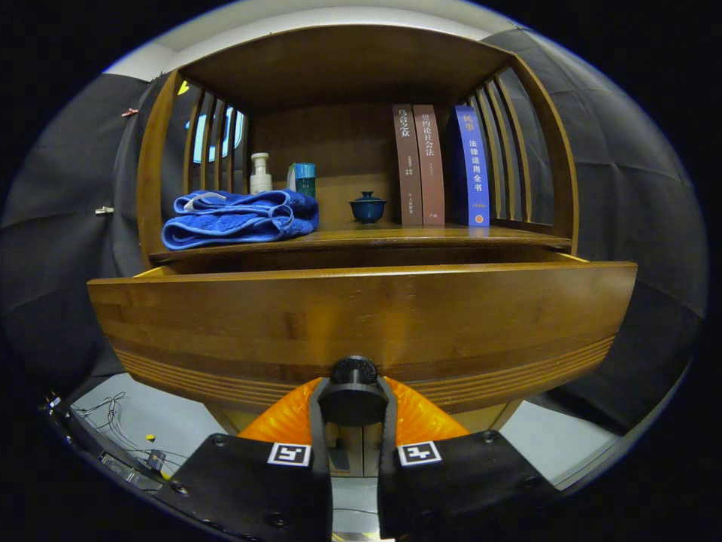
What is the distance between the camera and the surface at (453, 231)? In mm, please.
roughly 285 millimetres
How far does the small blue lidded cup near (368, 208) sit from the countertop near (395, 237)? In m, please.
roughly 0.235 metres
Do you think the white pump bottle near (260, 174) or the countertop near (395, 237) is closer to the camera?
the countertop
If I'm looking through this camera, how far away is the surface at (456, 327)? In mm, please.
roughly 139 millimetres
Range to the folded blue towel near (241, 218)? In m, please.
roughly 0.238 metres
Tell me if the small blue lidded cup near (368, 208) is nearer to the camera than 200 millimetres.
nope
